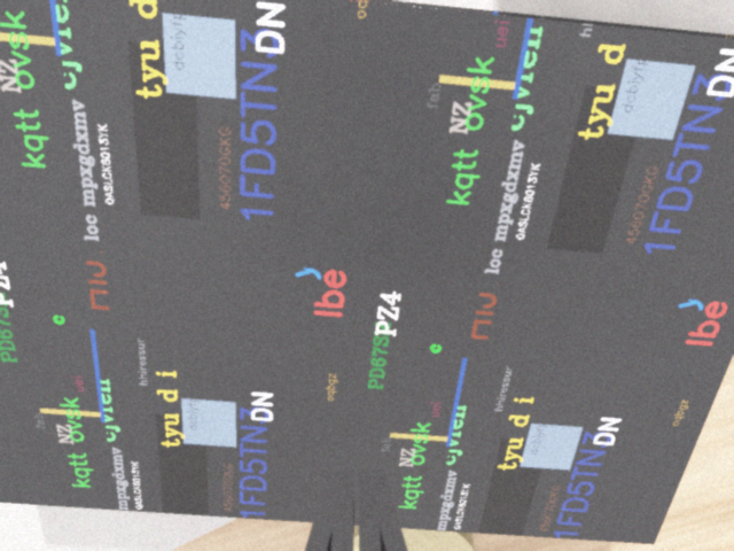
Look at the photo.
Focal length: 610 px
What is the depth value of the book at 361,260 in cm?
13.6 centimetres
Find the depth of the point at 43,423. (Unit: cm)
15.5 centimetres
What distance is the point at 48,300 from the camera at in cm?
14.0 centimetres
what is distance of the point at 112,176 to the camera
(Unit: cm)
12.7 centimetres
